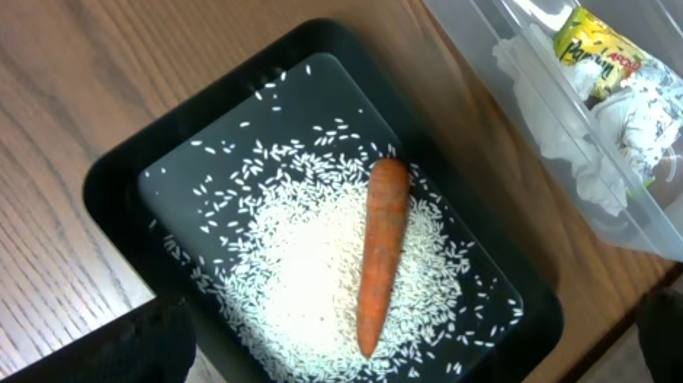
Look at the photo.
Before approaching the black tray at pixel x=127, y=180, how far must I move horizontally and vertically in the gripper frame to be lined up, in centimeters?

18 centimeters to the left, then 7 centimeters down

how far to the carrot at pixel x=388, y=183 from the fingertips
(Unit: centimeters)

About 22 centimeters

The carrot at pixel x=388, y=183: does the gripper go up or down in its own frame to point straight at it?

Down

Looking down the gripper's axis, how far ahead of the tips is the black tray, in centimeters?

About 18 centimeters

